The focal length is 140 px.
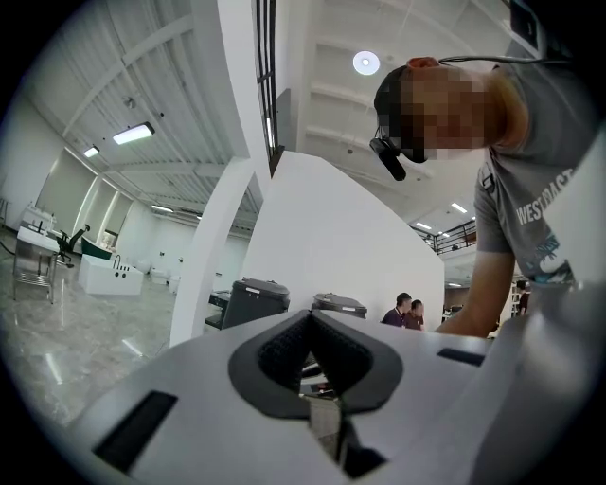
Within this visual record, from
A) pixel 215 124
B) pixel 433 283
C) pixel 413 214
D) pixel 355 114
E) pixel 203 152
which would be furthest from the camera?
pixel 413 214

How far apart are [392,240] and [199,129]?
348.8cm

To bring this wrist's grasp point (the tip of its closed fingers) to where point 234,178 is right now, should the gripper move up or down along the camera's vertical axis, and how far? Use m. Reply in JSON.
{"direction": "up", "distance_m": 0.763}

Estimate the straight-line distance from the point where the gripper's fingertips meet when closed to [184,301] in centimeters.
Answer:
146.6

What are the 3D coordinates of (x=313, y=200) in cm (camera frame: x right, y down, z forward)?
(16.2, -77.8, 247.6)

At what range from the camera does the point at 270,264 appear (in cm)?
209.7

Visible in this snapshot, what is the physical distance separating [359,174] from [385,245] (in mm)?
4758

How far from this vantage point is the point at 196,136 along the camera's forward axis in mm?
1389

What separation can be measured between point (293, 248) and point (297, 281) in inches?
20.06

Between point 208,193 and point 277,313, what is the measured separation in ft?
10.88

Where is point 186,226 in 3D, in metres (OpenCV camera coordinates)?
(-4.994, -0.732, 5.024)

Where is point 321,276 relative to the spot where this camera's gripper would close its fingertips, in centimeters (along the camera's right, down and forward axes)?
(24.5, 43.0, 202.3)

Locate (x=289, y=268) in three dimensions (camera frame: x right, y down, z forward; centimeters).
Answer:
(-23.0, 36.4, 211.2)

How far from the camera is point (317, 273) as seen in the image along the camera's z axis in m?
2.14

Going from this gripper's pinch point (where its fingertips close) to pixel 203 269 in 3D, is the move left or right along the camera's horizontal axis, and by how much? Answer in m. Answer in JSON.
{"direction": "left", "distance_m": 0.901}

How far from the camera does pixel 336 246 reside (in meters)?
2.29

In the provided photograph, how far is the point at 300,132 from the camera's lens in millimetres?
3787

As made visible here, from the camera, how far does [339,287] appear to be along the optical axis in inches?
83.37

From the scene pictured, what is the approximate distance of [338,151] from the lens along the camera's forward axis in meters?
4.99

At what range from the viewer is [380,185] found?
237.14 inches

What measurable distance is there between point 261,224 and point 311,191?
1.07m

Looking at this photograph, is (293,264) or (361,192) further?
(361,192)

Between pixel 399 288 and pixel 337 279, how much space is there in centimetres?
122.1

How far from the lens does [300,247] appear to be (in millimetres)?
2224

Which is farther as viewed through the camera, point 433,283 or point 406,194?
point 406,194

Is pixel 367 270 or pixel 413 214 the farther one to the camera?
pixel 413 214

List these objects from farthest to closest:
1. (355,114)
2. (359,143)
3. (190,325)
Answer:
(359,143) > (355,114) > (190,325)
